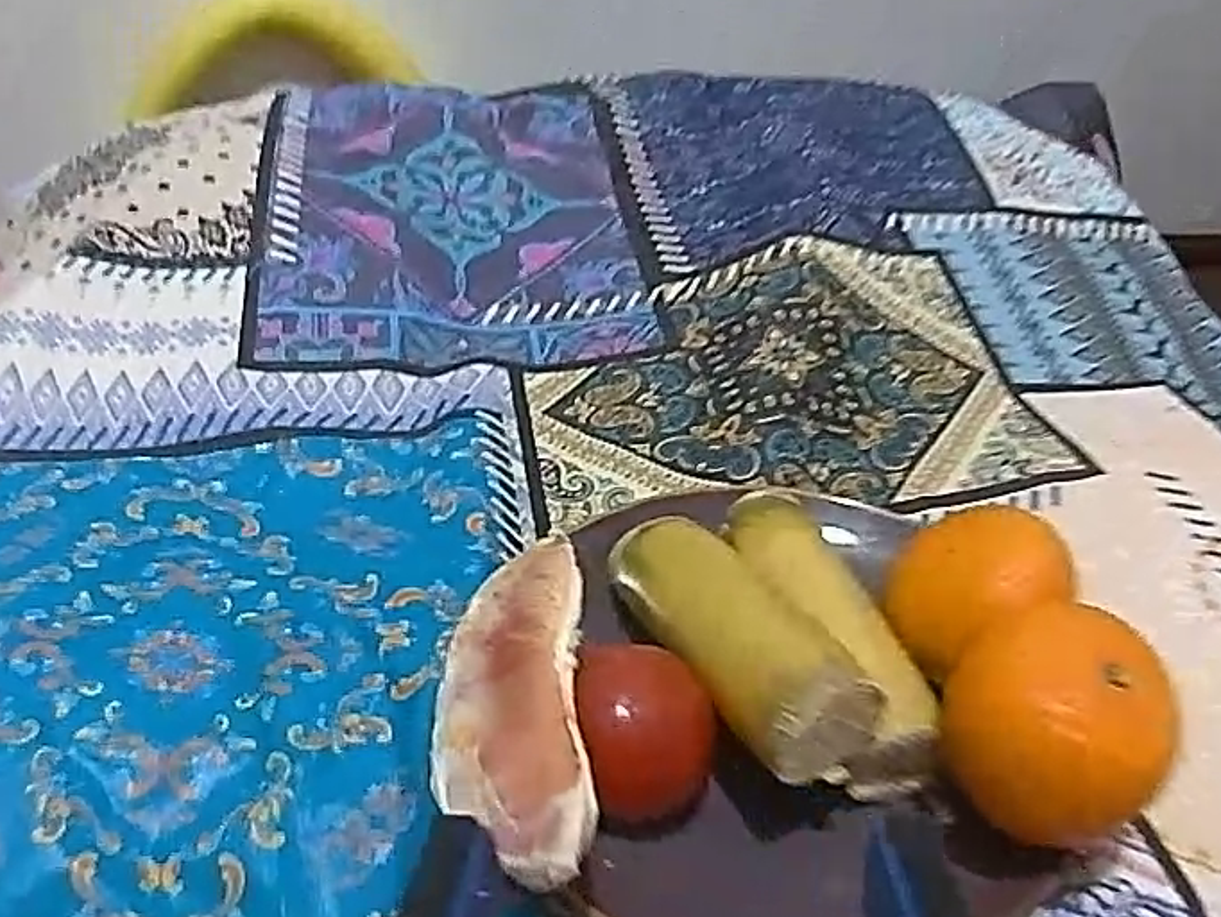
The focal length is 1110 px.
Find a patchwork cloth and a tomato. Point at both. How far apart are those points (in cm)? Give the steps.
Patchwork cloth: at (54, 733), depth: about 28.4 cm
Tomato: at (641, 708), depth: about 29.0 cm
Offset in the image plane: about 17.5 cm
Depth offset = 29.0 - 28.4 = 0.6 cm
Distance = sqrt(offset in the image plane^2 + depth offset^2) = sqrt(17.5^2 + 0.6^2) = 17.5 cm
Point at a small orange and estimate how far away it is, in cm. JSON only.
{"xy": [1058, 708], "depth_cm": 26.5}
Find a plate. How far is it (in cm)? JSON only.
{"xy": [751, 894], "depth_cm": 29.2}
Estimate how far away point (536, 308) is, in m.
0.52
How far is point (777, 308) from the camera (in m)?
0.50
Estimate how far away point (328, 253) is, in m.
0.49
